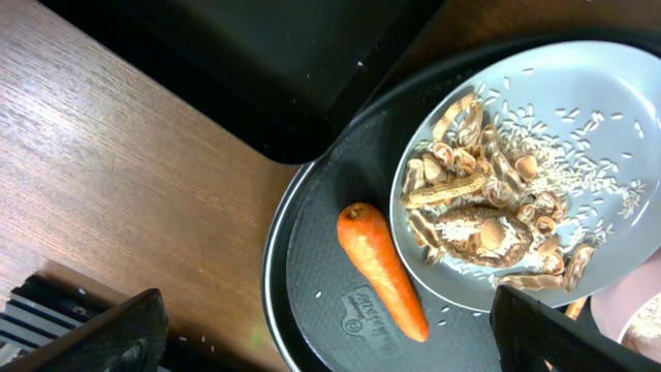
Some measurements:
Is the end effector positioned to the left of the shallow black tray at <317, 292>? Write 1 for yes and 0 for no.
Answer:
0
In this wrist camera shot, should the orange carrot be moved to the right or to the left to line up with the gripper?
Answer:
left
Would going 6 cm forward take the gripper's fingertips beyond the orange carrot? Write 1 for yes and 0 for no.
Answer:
0
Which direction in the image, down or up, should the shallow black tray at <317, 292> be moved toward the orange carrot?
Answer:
up
